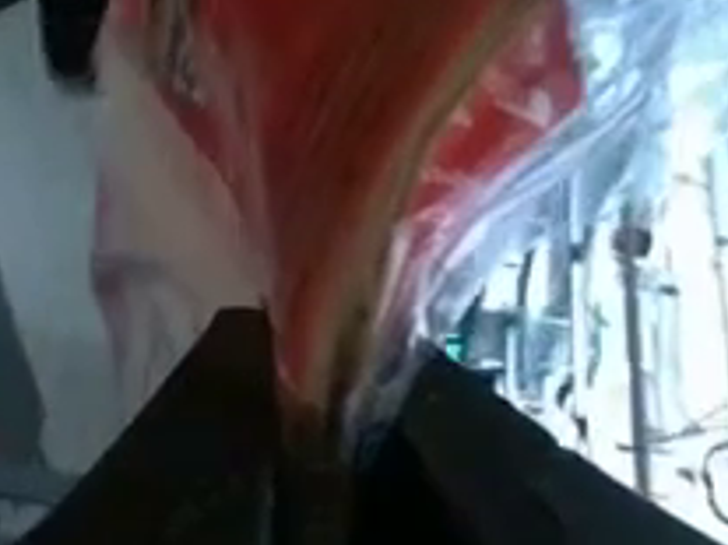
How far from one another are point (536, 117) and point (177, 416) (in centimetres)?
3.6

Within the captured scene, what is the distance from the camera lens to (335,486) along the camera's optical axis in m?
0.086

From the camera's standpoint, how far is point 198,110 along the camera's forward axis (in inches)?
4.49

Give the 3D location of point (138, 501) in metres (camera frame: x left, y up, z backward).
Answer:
(0.014, -0.013, -0.068)

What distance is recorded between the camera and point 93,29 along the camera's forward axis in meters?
0.153

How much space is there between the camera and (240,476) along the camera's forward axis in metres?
0.072

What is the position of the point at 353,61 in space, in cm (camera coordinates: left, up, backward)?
(0.1, 1.7, -9.4)

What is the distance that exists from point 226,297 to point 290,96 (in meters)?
0.024

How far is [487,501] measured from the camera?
0.231ft

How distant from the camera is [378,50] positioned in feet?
0.305

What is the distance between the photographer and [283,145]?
9.6 cm

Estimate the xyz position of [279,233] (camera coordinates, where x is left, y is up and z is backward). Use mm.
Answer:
(7, 3, -94)

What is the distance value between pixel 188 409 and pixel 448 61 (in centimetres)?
3.3

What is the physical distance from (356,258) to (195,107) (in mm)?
36

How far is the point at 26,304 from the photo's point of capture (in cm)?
369.7

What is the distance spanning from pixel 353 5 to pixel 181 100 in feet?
0.092

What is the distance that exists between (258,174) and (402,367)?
21mm

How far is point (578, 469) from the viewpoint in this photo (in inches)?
2.99
